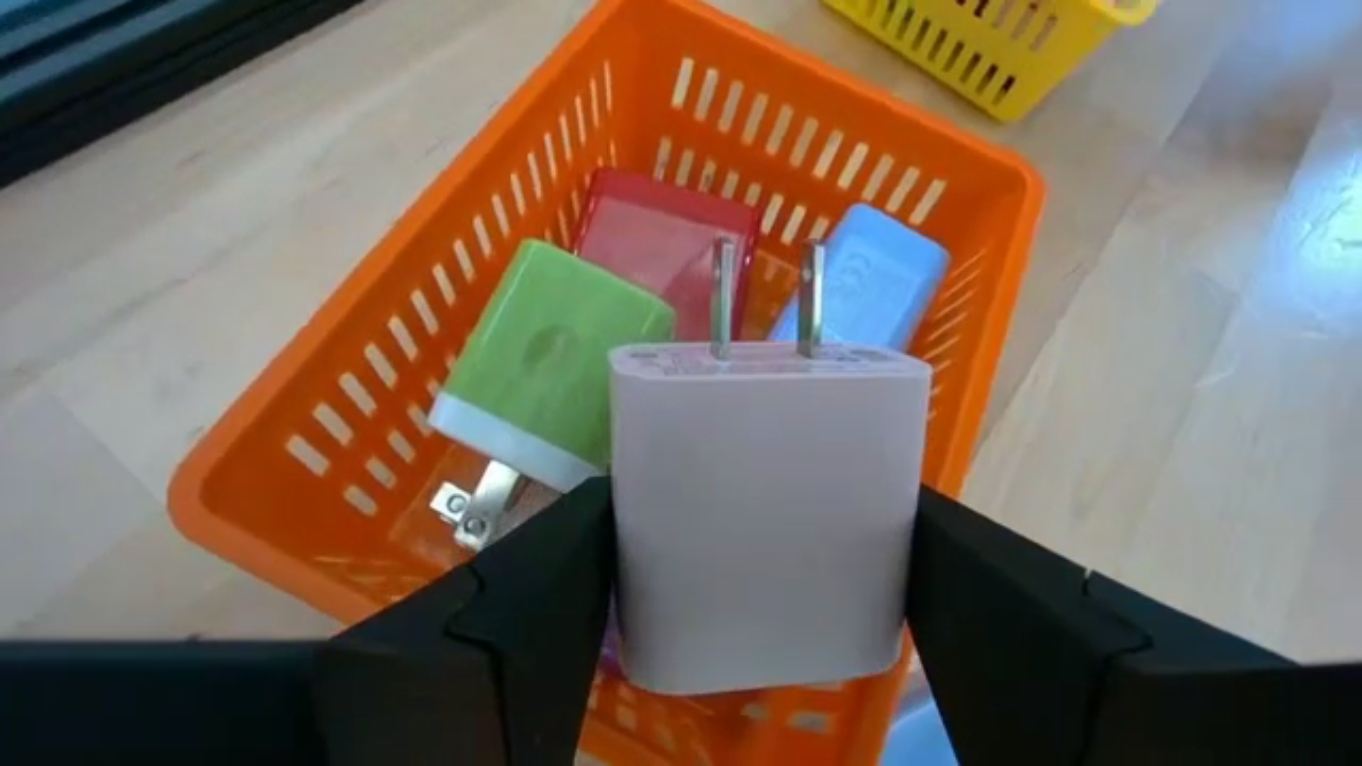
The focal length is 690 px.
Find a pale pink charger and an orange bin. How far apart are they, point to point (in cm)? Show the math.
Pale pink charger: at (771, 511), depth ≈ 8.2 cm
Orange bin: at (320, 460), depth ≈ 13.6 cm
Offset across the image ≈ 8.3 cm
Depth offset = 13.6 − 8.2 = 5.4 cm
Total distance = √(offset across the image² + depth offset²) = √(8.3² + 5.4²) = 9.9 cm
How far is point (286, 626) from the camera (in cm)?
14.6
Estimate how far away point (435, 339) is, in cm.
14.7
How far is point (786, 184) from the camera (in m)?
0.187
